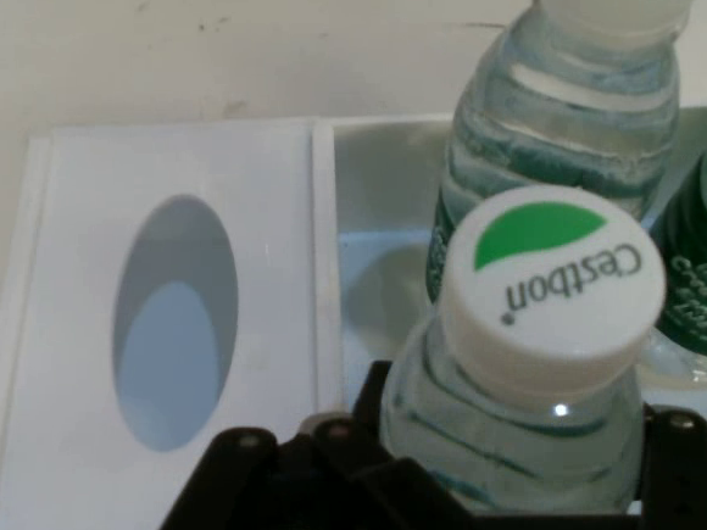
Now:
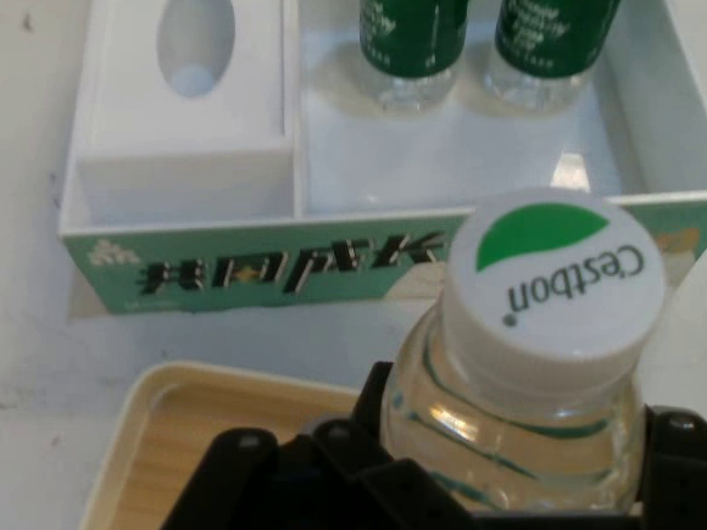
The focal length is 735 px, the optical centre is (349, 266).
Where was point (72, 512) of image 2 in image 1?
out of view
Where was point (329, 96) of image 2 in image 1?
[379, 335]
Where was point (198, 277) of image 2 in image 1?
out of view
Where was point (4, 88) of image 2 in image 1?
out of view
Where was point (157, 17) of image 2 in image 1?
[127, 277]
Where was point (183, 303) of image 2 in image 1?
out of view
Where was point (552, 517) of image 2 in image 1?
on the gripper
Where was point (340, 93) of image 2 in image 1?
[395, 329]
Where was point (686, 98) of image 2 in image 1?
out of view
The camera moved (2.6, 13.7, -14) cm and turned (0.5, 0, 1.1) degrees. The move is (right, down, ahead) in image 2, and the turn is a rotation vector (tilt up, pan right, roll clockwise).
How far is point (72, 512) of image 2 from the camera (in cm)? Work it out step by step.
Same point in image 1: out of view, so can't triangulate
Depth ≈ 33.9 cm
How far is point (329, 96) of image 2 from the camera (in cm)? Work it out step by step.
Same point in image 1: (379, 335)
Lens distortion: small
Corrected for the turn = (379, 335) rotated by (-0.5, 0, -1.1) degrees = (380, 341)
Shift in y = 341 − 96 = 245 px
Pixels from centre = 341 − 266 = 75 px
Depth = (focal length × move down − pixels from centre × move ahead) ÷ shift = (735 × 13.7 − 75 × (-14)) ÷ 245 = (10069.5 − (-1050)) ÷ 245 = 11119.5 ÷ 245 = 45.4 cm
